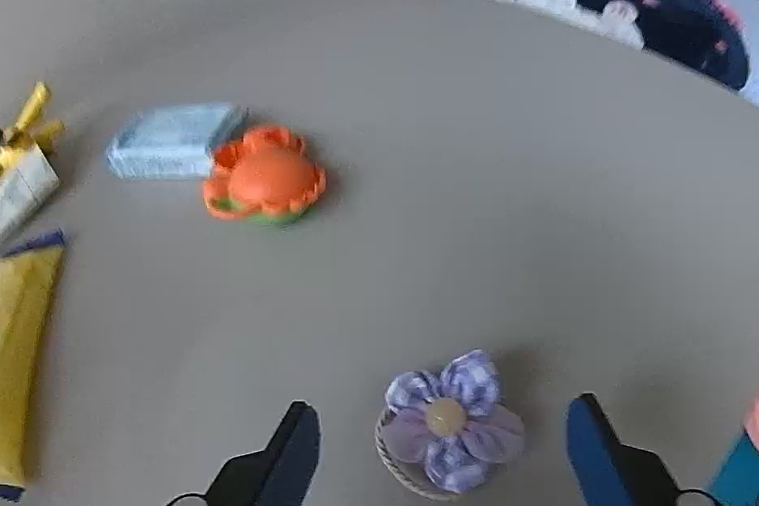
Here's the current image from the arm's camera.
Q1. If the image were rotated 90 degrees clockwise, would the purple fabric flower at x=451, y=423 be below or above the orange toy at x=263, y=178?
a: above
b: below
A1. b

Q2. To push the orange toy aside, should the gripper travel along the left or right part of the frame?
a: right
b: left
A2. b

